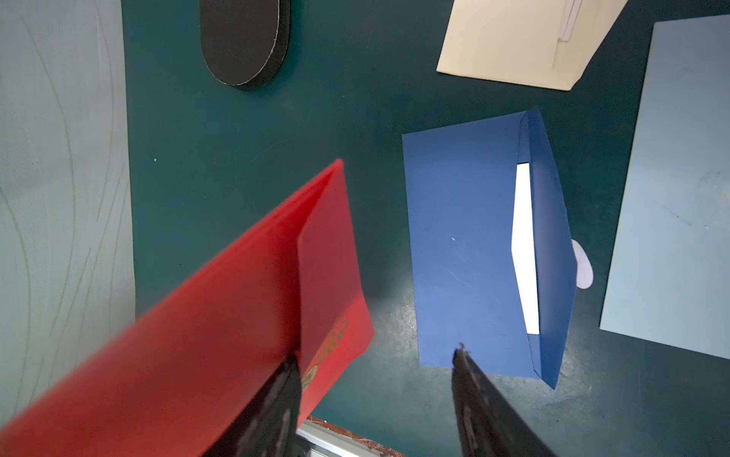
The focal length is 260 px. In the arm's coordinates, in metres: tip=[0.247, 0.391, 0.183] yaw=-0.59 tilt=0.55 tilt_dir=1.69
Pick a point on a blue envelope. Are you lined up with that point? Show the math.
Blue envelope: at (460, 160)
Where the gripper would land: (436, 270)
Error right in the picture ≈ 0.019 m
Error up in the picture ≈ 0.097 m
Picture right, in the arm's axes = (cos(yaw), sin(yaw)) = (cos(-0.59), sin(-0.59)) = (0.831, -0.556)
Picture up, in the arm's axes = (-sin(yaw), cos(yaw)) = (0.556, 0.831)
Move = error right × picture right + error up × picture up = 0.019 × (0.831, -0.556) + 0.097 × (0.556, 0.831) = (0.070, 0.070) m
Goal = tip + move = (0.247, 0.391) + (0.070, 0.070) = (0.317, 0.461) m
Distance to move = √(0.070² + 0.070²) = 0.099 m
Lined up (within 0.02 m)? 0.099 ≥ 0.02, so no
